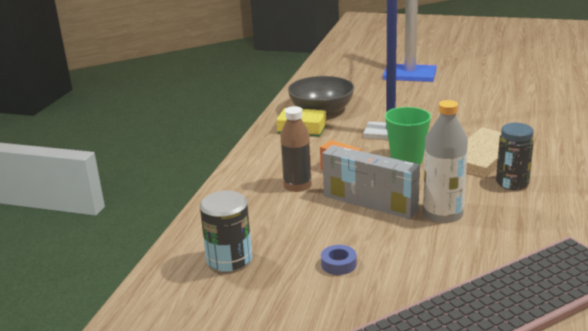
Tell me the distance from the camera to the bowl at pixel <321, 91>.
Around 176 cm
Camera-wise, the cup at pixel <408, 136> or the surface at <294, 87>, which is closer?
The cup at pixel <408, 136>
camera to the bottle at pixel <295, 152> distance pls
Around 134 cm
Checking: how far is the box at pixel <371, 181> from my camera right now?
Around 128 cm
